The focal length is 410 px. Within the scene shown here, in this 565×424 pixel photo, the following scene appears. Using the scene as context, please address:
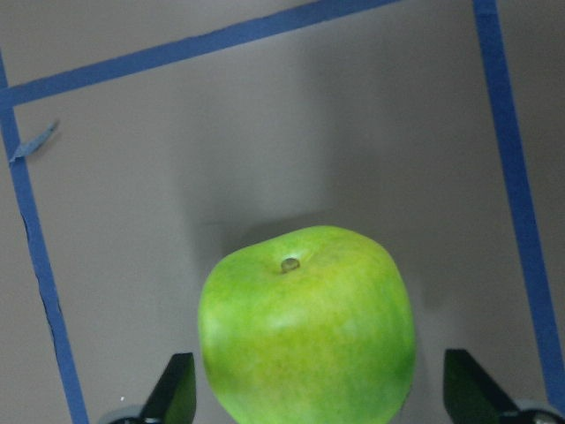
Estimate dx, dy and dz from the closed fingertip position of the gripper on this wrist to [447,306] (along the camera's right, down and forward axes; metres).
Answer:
(0.063, -0.014, 0.030)

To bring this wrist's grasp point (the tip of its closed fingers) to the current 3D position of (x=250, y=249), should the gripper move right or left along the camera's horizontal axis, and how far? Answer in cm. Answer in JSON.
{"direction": "left", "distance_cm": 2.6}

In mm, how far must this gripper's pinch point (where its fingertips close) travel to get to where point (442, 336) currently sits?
69

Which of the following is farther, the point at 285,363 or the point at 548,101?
the point at 548,101

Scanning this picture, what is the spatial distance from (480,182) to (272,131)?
0.098 meters

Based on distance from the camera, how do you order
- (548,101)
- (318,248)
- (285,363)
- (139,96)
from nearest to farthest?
(285,363), (318,248), (548,101), (139,96)

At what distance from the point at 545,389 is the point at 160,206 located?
20.1 centimetres

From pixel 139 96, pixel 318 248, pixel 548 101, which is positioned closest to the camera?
pixel 318 248

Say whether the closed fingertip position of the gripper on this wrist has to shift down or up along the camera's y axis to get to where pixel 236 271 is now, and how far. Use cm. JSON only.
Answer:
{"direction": "up", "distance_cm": 3.7}

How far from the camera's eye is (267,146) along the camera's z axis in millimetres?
194

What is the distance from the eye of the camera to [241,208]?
19.8 cm

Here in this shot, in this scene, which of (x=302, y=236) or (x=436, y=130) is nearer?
(x=302, y=236)

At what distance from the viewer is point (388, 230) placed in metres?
0.191

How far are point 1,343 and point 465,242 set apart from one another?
0.800 ft

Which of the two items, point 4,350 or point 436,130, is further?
point 4,350

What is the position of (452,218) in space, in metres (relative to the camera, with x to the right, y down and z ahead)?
(0.077, 0.002, 0.187)

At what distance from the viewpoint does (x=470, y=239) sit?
7.36 inches

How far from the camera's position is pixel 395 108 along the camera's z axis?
0.610 ft

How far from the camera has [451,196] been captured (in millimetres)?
186

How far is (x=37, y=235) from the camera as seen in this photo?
0.212 meters

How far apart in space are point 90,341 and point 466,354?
0.589ft

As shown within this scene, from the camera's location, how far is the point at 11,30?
0.204 m

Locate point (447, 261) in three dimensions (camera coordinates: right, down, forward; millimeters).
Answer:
(75, 22, 189)

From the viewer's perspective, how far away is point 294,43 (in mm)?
189

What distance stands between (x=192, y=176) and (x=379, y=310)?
0.114m

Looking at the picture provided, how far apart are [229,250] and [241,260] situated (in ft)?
0.151

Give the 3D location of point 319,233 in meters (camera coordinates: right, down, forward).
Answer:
(0.013, 0.008, 0.161)
